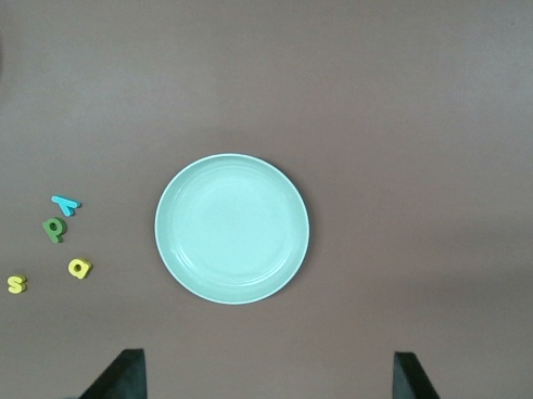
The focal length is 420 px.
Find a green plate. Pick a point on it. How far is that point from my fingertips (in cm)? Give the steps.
Where the fingertips would meet: pixel (273, 361), depth ≈ 16.4 cm
Green plate: pixel (231, 228), depth ≈ 56.3 cm
Ahead = object depth − fingertip depth = 56.3 − 16.4 = 39.9 cm
Right of the fingertips ≈ -8.2 cm
Down from the fingertips ≈ -3.4 cm
Straight-line distance = √(ahead² + right² + down²) = √(39.9² + (-8.2)² + (-3.4)²) = 40.9 cm
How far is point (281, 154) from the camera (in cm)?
55.0
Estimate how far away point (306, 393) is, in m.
0.60
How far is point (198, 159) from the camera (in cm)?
55.3
